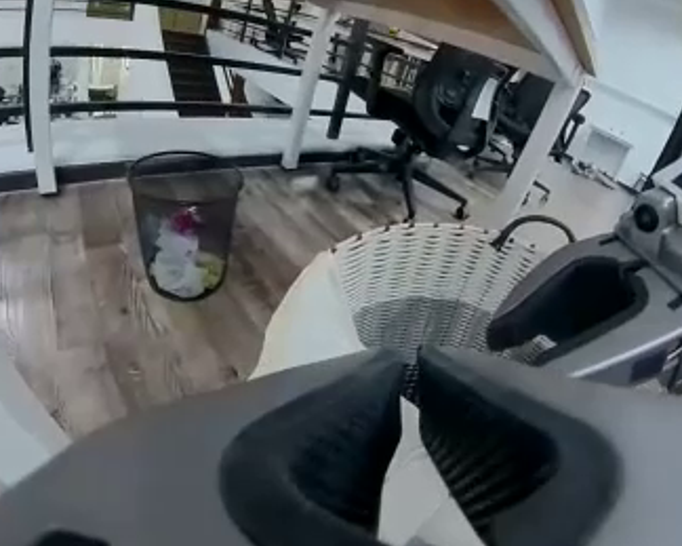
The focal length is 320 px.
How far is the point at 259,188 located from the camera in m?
1.160

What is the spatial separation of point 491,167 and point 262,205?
175.6 centimetres

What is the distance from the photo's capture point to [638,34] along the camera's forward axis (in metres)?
2.516

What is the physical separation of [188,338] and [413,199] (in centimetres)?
92.1

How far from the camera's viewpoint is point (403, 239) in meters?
0.404

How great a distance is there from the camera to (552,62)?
13.61 inches

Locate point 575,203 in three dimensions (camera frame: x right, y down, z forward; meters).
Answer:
(2.050, -0.533, 2.262)

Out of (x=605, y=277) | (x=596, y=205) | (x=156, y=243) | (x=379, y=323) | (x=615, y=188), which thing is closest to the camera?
(x=605, y=277)

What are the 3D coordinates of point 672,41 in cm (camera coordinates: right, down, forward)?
(474.1, -313.5, 219.3)

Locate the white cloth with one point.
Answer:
(306, 317)

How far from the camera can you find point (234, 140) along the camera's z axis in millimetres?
1268

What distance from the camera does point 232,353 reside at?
2.163 ft

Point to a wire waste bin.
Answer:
[184, 224]

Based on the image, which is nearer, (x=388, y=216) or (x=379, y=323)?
(x=379, y=323)

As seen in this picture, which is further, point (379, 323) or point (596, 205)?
point (596, 205)

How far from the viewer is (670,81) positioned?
2.511 meters

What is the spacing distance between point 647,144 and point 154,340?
19.597ft

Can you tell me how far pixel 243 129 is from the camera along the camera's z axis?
136.3 centimetres

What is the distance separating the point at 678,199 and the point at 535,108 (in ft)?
8.387
